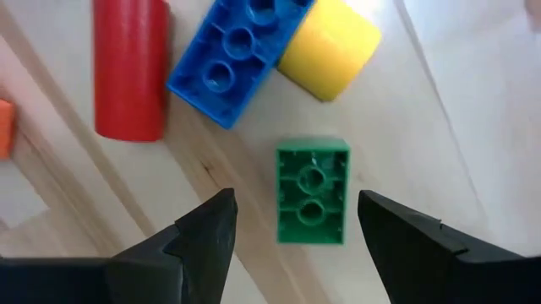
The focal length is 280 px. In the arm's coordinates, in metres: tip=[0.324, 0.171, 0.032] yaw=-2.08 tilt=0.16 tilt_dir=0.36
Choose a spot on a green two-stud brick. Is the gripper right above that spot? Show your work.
Green two-stud brick: at (313, 203)
Going straight down, the gripper lands at: (301, 187)
Error right in the picture ~ 0.006 m
Error up in the picture ~ -0.009 m
Picture right, in the arm's axes = (cos(yaw), sin(yaw)) = (cos(-2.08), sin(-2.08)) = (-0.487, -0.873)
Picture up, in the arm's axes = (-sin(yaw), cos(yaw)) = (0.873, -0.487)
Move = error right * picture right + error up * picture up = 0.006 * (-0.487, -0.873) + (-0.009) * (0.873, -0.487) = (-0.011, -0.001) m
Goal = tip + move = (0.324, 0.171) + (-0.011, -0.001) = (0.313, 0.170) m
Length of the move = sqrt((-0.011)**2 + (-0.001)**2) = 0.011 m
Lined up (within 0.02 m)? 0.011 < 0.02, so yes
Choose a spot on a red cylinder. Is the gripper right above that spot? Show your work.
Red cylinder: at (128, 68)
Going straight down, the gripper lands at: (301, 187)
Error right in the picture ~ -0.069 m
Error up in the picture ~ 0.051 m
Picture right, in the arm's axes = (cos(yaw), sin(yaw)) = (cos(-2.08), sin(-2.08)) = (-0.487, -0.873)
Picture up, in the arm's axes = (-sin(yaw), cos(yaw)) = (0.873, -0.487)
Move = error right * picture right + error up * picture up = -0.069 * (-0.487, -0.873) + 0.051 * (0.873, -0.487) = (0.078, 0.035) m
Goal = tip + move = (0.324, 0.171) + (0.078, 0.035) = (0.402, 0.206) m
Length of the move = sqrt(0.078**2 + 0.035**2) = 0.085 m
Lined up (within 0.02 m)? 0.085 >= 0.02, so no
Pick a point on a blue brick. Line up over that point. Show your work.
Blue brick: at (241, 58)
Going straight down, the gripper lands at: (301, 187)
Error right in the picture ~ -0.024 m
Error up in the picture ~ 0.054 m
Picture right, in the arm's axes = (cos(yaw), sin(yaw)) = (cos(-2.08), sin(-2.08)) = (-0.487, -0.873)
Picture up, in the arm's axes = (-sin(yaw), cos(yaw)) = (0.873, -0.487)
Move = error right * picture right + error up * picture up = -0.024 * (-0.487, -0.873) + 0.054 * (0.873, -0.487) = (0.059, -0.005) m
Goal = tip + move = (0.324, 0.171) + (0.059, -0.005) = (0.383, 0.166) m
Length of the move = sqrt(0.059**2 + (-0.005)**2) = 0.059 m
Lined up already (within 0.02 m)? 0.059 >= 0.02, so no
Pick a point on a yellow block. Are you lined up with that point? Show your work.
Yellow block: at (329, 42)
Going straight down, the gripper lands at: (301, 187)
Error right in the picture ~ 0.010 m
Error up in the picture ~ 0.060 m
Picture right, in the arm's axes = (cos(yaw), sin(yaw)) = (cos(-2.08), sin(-2.08)) = (-0.487, -0.873)
Picture up, in the arm's axes = (-sin(yaw), cos(yaw)) = (0.873, -0.487)
Move = error right * picture right + error up * picture up = 0.010 * (-0.487, -0.873) + 0.060 * (0.873, -0.487) = (0.048, -0.038) m
Goal = tip + move = (0.324, 0.171) + (0.048, -0.038) = (0.372, 0.133) m
Length of the move = sqrt(0.048**2 + (-0.038)**2) = 0.061 m
Lined up (within 0.02 m)? 0.061 >= 0.02, so no
